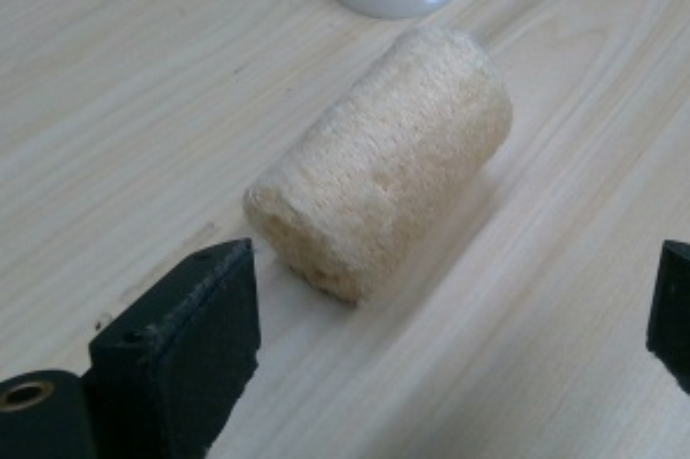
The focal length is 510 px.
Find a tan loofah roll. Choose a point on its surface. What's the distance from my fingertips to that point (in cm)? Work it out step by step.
Where the fingertips would meet: at (453, 269), depth ≈ 11.4 cm
Tan loofah roll: at (350, 199), depth ≈ 13.3 cm
Ahead = object depth − fingertip depth = 13.3 − 11.4 = 1.9 cm
Right of the fingertips ≈ -2.5 cm
Down from the fingertips ≈ -1.7 cm
Distance = √(ahead² + right² + down²) = √(1.9² + (-2.5)² + (-1.7)²) = 3.6 cm
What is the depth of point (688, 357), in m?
0.086
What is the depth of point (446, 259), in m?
0.174
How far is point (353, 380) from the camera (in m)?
0.154
